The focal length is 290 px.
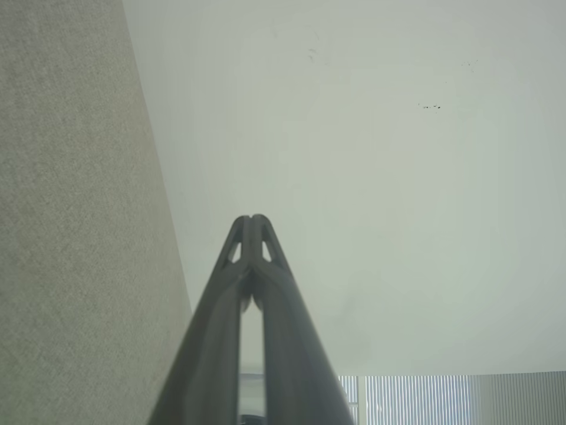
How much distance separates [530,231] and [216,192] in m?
0.866

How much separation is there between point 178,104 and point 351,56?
1.122 ft

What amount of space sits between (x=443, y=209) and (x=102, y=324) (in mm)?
780

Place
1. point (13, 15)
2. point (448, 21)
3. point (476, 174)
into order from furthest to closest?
point (476, 174) > point (448, 21) > point (13, 15)

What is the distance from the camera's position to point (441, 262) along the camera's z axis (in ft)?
2.894

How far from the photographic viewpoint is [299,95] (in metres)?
0.563

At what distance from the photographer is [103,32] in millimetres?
233

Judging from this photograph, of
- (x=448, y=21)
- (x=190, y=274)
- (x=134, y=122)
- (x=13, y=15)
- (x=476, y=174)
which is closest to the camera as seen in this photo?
(x=13, y=15)

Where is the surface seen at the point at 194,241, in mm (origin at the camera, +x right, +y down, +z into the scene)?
(-242, 78, 774)

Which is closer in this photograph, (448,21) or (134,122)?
(134,122)

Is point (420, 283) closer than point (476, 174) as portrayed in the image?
No

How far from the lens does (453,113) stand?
0.608 meters

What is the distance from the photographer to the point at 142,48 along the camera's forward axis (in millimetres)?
486

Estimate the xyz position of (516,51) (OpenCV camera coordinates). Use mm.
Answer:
(438, -303, 539)

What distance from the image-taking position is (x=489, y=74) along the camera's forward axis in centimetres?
56.3

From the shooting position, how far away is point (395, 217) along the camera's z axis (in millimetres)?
770

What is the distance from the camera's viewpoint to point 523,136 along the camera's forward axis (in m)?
0.648

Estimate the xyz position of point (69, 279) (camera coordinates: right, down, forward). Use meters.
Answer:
(-0.151, 0.048, 0.192)

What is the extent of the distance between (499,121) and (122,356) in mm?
785

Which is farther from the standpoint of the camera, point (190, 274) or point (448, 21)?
point (190, 274)

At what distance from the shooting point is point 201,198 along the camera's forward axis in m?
0.690

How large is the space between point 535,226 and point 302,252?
643 mm

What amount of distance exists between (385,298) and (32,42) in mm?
1029
